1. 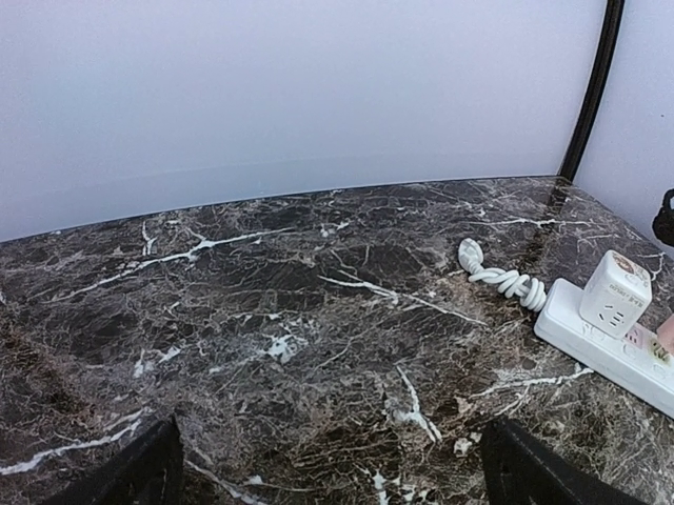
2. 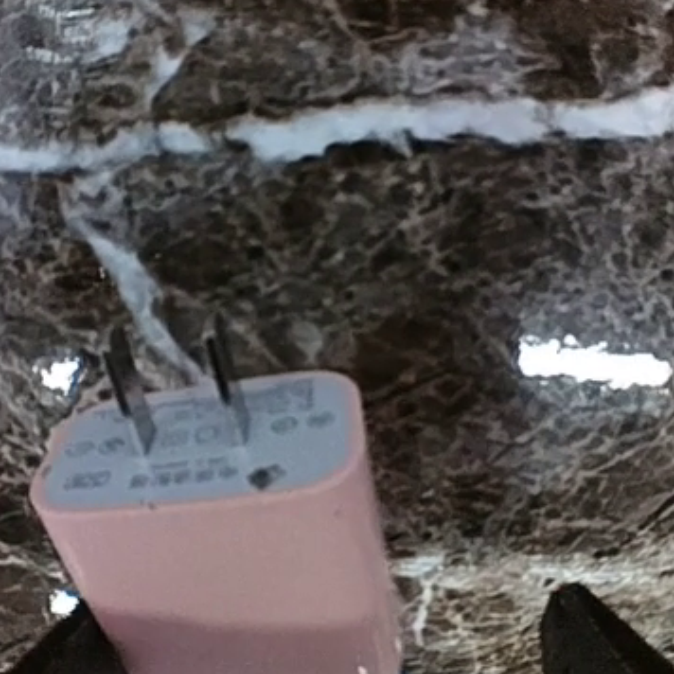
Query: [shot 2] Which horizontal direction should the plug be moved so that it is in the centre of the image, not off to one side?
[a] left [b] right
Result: b
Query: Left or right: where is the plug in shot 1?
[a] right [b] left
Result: a
